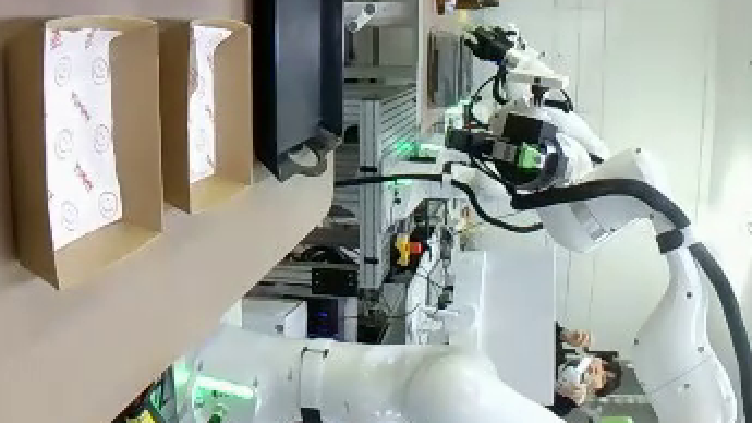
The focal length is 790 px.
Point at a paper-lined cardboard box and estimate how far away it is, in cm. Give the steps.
Position in the image: (96, 249)
Opposite edges: (81, 18), (88, 278)
Size in the image = sqrt((88 - 81)**2 + (278 - 18)**2) = 260 px
Real size ~ 15.2 cm
Depth = focal length * real size / size in the image = 790 * 15.2 / 260 = 46.2 cm
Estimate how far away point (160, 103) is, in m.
0.500
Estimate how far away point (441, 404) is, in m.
0.920
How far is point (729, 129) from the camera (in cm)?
422.0
